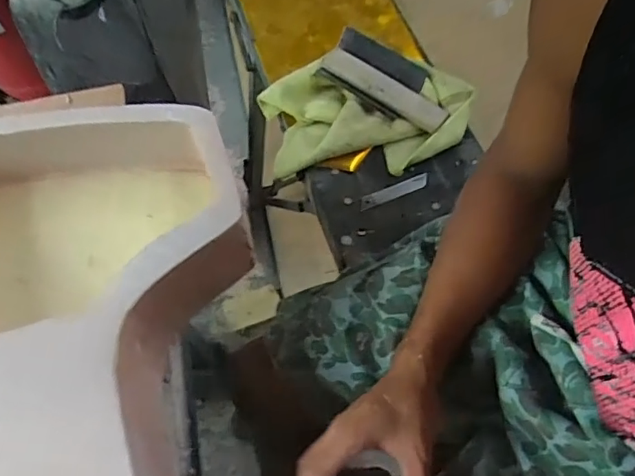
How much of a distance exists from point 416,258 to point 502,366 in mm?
138

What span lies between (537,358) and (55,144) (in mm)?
553

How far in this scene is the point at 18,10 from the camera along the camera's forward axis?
2.889 ft

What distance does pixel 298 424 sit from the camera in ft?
2.041

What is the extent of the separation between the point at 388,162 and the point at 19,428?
0.535 metres

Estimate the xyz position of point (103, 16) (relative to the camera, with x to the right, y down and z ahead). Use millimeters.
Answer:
(-380, -393, 954)

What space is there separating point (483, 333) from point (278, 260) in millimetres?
950

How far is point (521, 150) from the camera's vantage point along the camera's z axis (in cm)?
50.2

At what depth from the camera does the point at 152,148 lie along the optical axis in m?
0.615

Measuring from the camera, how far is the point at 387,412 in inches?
18.08

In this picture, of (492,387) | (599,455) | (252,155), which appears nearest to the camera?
(599,455)

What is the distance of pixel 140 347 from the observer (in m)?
0.504

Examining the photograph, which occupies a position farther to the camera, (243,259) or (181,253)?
(243,259)

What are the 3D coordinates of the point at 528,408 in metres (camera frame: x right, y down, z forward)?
(0.189, 0.152, 0.481)

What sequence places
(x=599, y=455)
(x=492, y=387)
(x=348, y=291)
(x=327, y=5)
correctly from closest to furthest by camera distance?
(x=599, y=455)
(x=492, y=387)
(x=348, y=291)
(x=327, y=5)

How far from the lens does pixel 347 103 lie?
0.774 m

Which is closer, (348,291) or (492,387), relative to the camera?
(492,387)

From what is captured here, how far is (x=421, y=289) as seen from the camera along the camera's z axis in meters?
0.549

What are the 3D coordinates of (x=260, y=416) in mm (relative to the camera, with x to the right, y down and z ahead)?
(-65, 204, 615)

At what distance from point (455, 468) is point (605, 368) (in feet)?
0.636

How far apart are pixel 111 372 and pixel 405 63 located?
57.0 centimetres

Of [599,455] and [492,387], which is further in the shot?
[492,387]

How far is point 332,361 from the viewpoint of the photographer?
21.71 inches
